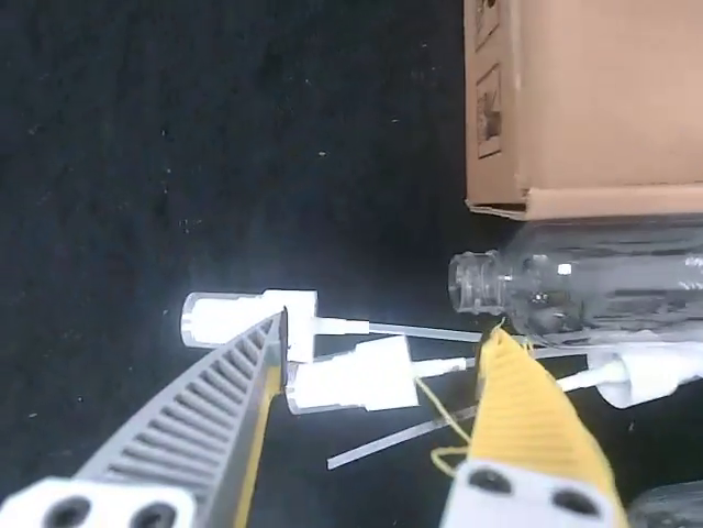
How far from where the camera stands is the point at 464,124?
6.74 inches

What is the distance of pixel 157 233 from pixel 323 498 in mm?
111

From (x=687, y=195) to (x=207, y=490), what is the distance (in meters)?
0.13

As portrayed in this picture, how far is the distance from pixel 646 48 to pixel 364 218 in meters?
0.11

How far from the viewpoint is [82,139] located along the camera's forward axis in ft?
0.56

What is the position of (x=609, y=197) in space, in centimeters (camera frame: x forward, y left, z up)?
(13.0, -7.0, 1.6)

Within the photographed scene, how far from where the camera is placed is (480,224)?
0.17 meters

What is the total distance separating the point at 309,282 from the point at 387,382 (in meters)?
0.04

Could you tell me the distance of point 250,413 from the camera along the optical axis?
99 millimetres

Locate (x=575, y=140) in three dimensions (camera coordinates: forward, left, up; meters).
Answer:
(0.175, -0.082, 0.041)

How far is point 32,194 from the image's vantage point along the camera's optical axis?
17.2 centimetres

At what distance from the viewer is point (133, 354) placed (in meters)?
0.18

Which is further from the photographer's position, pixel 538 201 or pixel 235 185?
pixel 235 185

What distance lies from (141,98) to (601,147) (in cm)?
15.9

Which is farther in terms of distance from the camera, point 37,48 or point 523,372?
point 37,48

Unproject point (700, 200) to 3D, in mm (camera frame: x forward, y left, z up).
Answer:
(129, -93, 15)

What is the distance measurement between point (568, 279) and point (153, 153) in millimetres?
138

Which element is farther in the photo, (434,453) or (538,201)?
(434,453)

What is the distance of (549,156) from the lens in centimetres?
17.6

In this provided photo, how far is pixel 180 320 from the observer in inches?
6.91

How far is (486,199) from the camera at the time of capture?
6.10 inches
